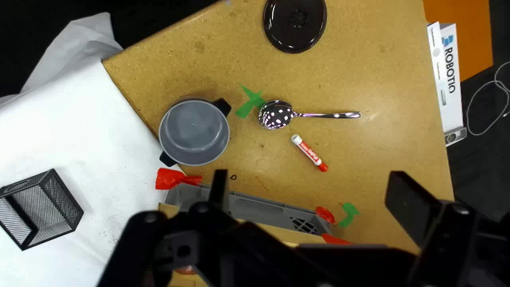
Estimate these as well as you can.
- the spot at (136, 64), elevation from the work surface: 0 inches
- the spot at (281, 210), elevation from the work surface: 1 inch
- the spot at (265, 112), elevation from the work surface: 1 inch
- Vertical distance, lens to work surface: 22 inches
